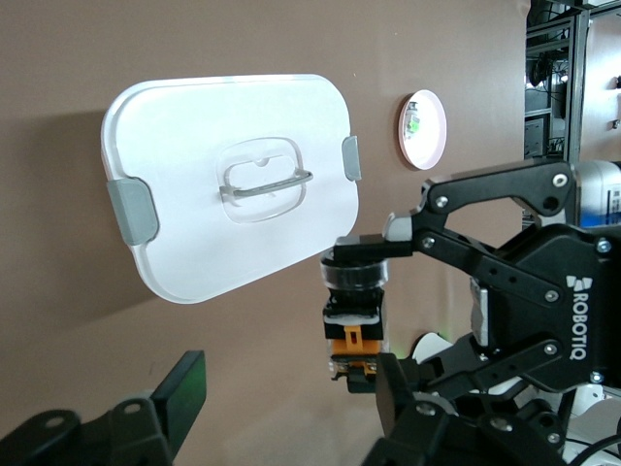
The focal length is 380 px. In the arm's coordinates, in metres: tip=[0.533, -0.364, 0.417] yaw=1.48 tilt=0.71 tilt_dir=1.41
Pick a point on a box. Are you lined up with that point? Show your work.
Box: at (194, 222)
Going straight down, the gripper lands at: (92, 256)
Gap right in the picture ≈ 0.075 m
Gap up in the picture ≈ 0.047 m
Picture right, in the arm's axes = (cos(yaw), sin(yaw)) = (cos(1.48), sin(1.48)) = (0.091, 0.996)
Picture up, in the arm's axes = (-sin(yaw), cos(yaw)) = (-0.996, 0.091)
Move = gap right · picture right + gap up · picture up = 0.075 · (0.091, 0.996) + 0.047 · (-0.996, 0.091) = (-0.040, 0.079) m
New position = tip + move = (0.533, -0.364) + (-0.040, 0.079) = (0.493, -0.285) m
Distance to move = √((-0.040)² + 0.079²) = 0.089 m
Lined up (within 0.02 m)? 0.089 ≥ 0.02, so no
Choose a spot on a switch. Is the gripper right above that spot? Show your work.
Switch: at (355, 320)
Going straight down, the gripper lands at: (92, 256)
Gap right in the picture ≈ 0.036 m
Gap up in the picture ≈ 0.018 m (measured parallel to the ground, though from here the point appears below the landing spot)
Picture right, in the arm's axes = (cos(yaw), sin(yaw)) = (cos(1.48), sin(1.48)) = (0.091, 0.996)
Picture up, in the arm's axes = (-sin(yaw), cos(yaw)) = (-0.996, 0.091)
Move = gap right · picture right + gap up · picture up = 0.036 · (0.091, 0.996) + 0.018 · (-0.996, 0.091) = (-0.015, 0.037) m
New position = tip + move = (0.533, -0.364) + (-0.015, 0.037) = (0.518, -0.327) m
Distance to move = √((-0.015)² + 0.037²) = 0.040 m
Lined up (within 0.02 m)? 0.040 ≥ 0.02, so no
